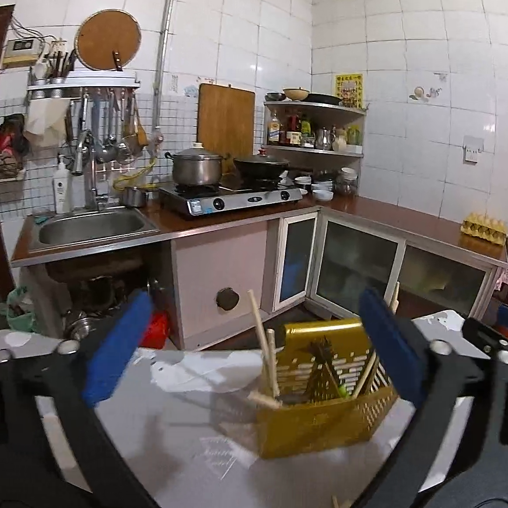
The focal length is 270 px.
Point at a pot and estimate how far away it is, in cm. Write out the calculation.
Location: (196, 167)
Endpoints: (172, 174), (222, 157)
Size in pixels = √((222 − 172)² + (174 − 157)²) = 53 px
Actual size ≈ 24.8 cm
Distance = focal length × actual size ÷ size in pixels = 270 × 24.8 ÷ 53 = 126.3 cm
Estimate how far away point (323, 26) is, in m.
1.874
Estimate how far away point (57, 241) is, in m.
0.789
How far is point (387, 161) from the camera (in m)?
1.730
